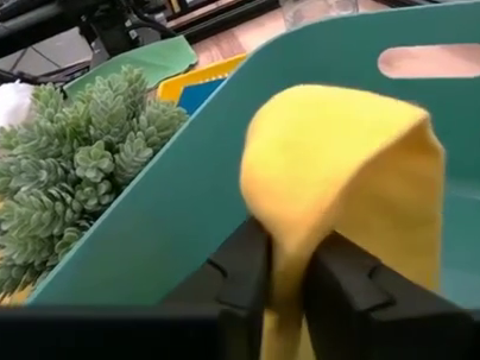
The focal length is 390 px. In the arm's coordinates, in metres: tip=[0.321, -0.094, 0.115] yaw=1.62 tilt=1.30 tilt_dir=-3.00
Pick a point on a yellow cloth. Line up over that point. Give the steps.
Yellow cloth: at (348, 174)
Spot straight below the gripper: (284, 230)
Offset right in the image ≈ 0.021 m
Offset up in the image ≈ -0.009 m, ignoring height (the point only appears above the landing spot because of the viewpoint)
Image right, in the arm's axes = (cos(yaw), sin(yaw)) = (cos(1.62), sin(1.62)) = (-0.049, 0.999)
Image up, in the arm's axes = (-sin(yaw), cos(yaw)) = (-0.999, -0.049)
Move = offset right × image right + offset up × image up = 0.021 × (-0.049, 0.999) + (-0.009) × (-0.999, -0.049) = (0.008, 0.021) m
New position = tip + move = (0.321, -0.094) + (0.008, 0.021) = (0.329, -0.073) m
Length of the move = √(0.008² + 0.021²) = 0.022 m
Lined up to begin with (within 0.02 m)? 0.022 ≥ 0.02, so no
